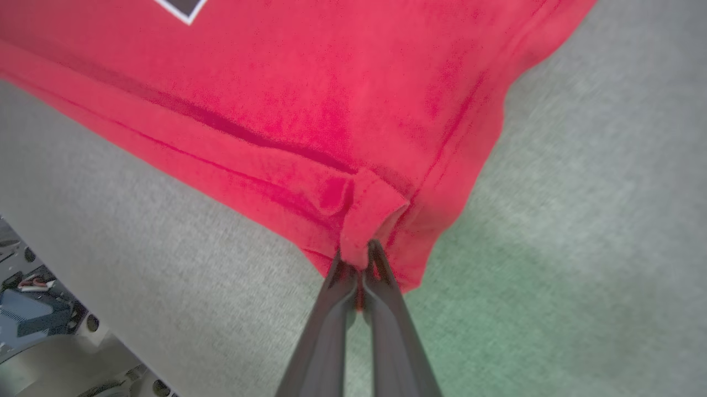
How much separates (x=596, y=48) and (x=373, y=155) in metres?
0.10

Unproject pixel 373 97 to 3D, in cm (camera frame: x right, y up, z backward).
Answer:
(0.8, 4.0, -10.9)

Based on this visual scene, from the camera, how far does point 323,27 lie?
0.372 feet

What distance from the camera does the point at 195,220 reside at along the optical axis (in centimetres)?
13.0

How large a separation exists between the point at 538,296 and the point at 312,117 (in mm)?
115

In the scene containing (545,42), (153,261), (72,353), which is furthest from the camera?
(72,353)

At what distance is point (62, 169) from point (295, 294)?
0.507 feet

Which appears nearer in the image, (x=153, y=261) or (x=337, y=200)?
(x=337, y=200)

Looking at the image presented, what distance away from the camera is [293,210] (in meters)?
0.11

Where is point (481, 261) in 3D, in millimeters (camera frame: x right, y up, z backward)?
(50, -26, -106)

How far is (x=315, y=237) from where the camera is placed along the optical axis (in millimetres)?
112

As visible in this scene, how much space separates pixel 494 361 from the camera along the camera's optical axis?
10.6 centimetres

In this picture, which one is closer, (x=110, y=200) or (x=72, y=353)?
(x=110, y=200)

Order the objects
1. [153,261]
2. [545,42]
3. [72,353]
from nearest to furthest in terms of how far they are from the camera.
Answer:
[545,42], [153,261], [72,353]

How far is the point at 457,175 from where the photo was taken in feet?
0.34

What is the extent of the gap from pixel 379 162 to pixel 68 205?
180 mm

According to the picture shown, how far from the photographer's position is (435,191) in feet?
0.34

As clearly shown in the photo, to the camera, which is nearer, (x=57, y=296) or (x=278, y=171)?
(x=278, y=171)

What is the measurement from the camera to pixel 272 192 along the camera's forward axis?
11.7 centimetres

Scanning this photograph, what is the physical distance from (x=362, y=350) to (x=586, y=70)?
0.15m

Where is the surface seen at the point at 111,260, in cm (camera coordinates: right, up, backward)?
(-13.1, -3.5, -14.3)

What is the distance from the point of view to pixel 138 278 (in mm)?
140

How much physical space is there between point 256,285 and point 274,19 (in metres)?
0.12
